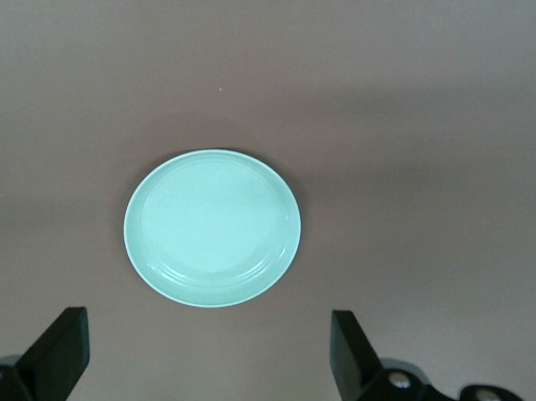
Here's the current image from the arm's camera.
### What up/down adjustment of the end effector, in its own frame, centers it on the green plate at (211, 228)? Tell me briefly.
Go 1.9 inches down.

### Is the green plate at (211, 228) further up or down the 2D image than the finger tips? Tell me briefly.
The green plate at (211, 228) is further up in the 2D image.

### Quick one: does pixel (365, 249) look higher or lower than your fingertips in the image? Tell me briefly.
In the image, pixel (365, 249) appears higher than the fingertips.

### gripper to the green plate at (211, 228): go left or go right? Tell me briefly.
For the green plate at (211, 228), it's left.

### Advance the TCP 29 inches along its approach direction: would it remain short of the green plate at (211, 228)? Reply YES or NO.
NO.

